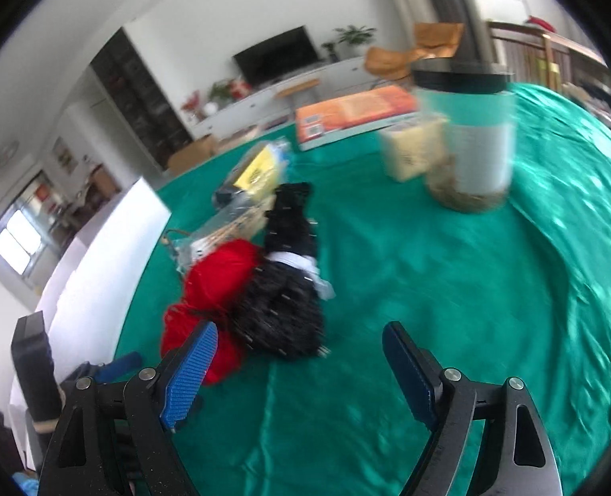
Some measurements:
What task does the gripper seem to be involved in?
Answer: Picking up or sorting tabletop items
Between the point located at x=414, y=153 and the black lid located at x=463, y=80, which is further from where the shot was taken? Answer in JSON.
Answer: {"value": "point located at x=414, y=153"}
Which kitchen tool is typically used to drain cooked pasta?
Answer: A colander
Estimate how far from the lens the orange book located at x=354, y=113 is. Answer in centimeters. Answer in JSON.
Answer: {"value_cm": 35.0}
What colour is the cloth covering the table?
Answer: Green
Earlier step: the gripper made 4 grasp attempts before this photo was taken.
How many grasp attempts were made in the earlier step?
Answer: 4 attempts
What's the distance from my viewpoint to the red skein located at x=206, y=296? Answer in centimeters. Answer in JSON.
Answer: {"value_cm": 15.3}
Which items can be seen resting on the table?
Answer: There are red and black yarn-like bundles, clear plastic packaging, a flat book-like item, a pale block, a jar with a lid and a white box.
